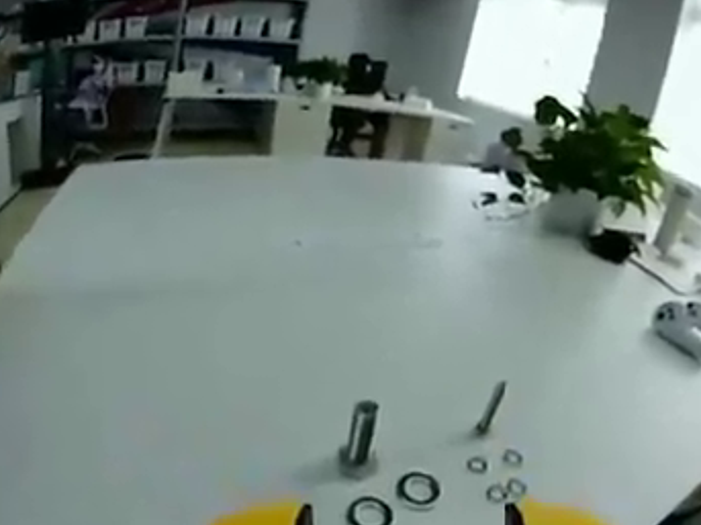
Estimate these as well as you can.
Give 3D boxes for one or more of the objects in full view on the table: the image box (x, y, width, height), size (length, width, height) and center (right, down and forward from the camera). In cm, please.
1. large metal bolt: [339, 400, 39, 68]; [2.1, 1.7, 6.7]; [0.5, 13.6, 30.9] cm

